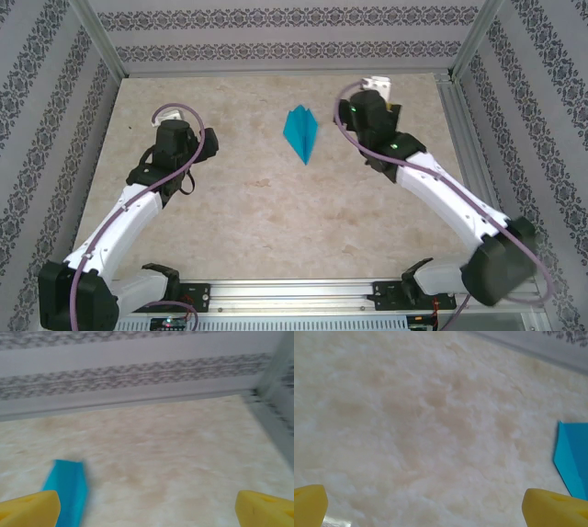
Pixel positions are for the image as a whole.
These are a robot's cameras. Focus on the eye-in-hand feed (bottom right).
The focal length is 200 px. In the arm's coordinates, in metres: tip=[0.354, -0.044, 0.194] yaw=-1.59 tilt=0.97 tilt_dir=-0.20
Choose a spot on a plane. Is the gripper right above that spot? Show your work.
Plane: at (573, 462)
Where the gripper would land: (388, 516)
Error right in the picture ≈ 0.307 m
Error up in the picture ≈ 0.089 m
Picture right, in the arm's axes = (cos(yaw), sin(yaw)) = (cos(-1.59), sin(-1.59)) = (-0.019, -1.000)
Picture up, in the arm's axes = (-sin(yaw), cos(yaw)) = (1.000, -0.019)
Move = error right * picture right + error up * picture up = 0.307 * (-0.019, -1.000) + 0.089 * (1.000, -0.019) = (0.083, -0.309) m
New position = tip + move = (0.354, -0.044) + (0.083, -0.309) = (0.437, -0.353) m
Distance to move = sqrt(0.083^2 + (-0.309)^2) = 0.320 m
Lined up (within 0.02 m)? 0.320 >= 0.02, so no
